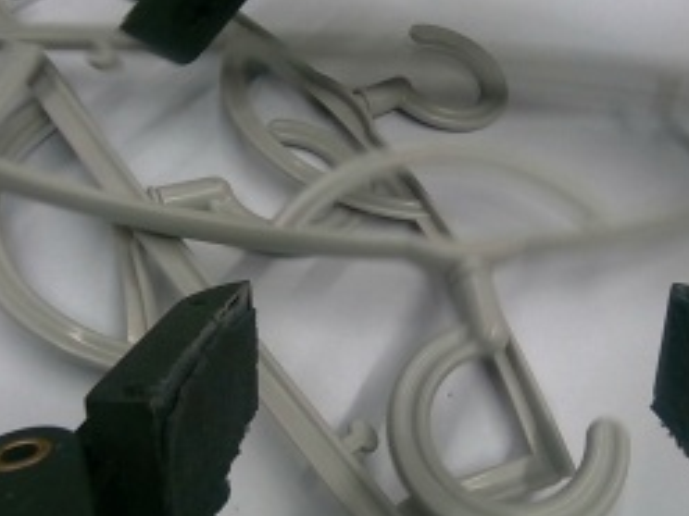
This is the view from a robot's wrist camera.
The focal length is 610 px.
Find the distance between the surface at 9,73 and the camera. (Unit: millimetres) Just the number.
243
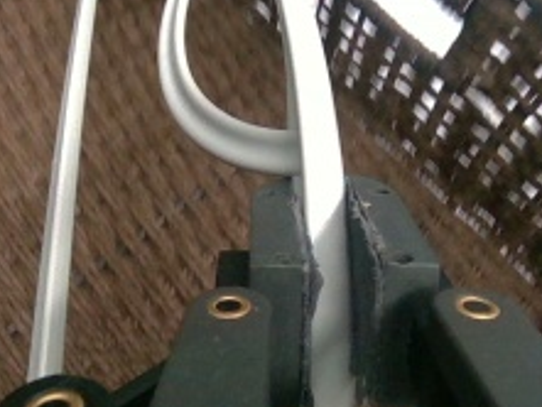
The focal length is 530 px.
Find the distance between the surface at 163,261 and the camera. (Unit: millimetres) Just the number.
230
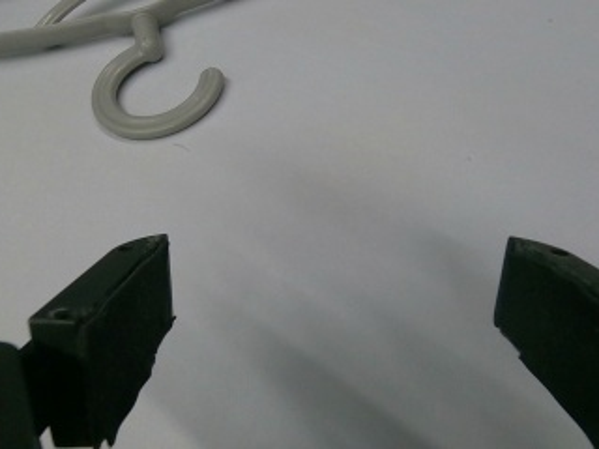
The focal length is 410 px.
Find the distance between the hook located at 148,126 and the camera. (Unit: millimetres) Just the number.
181
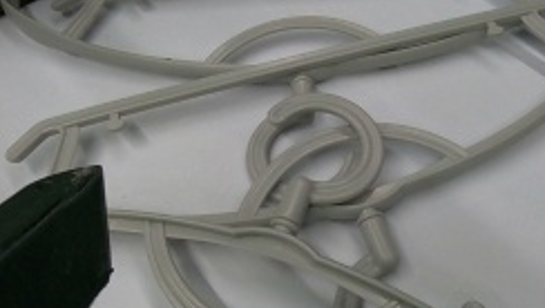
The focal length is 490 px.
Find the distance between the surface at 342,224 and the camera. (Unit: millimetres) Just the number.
240
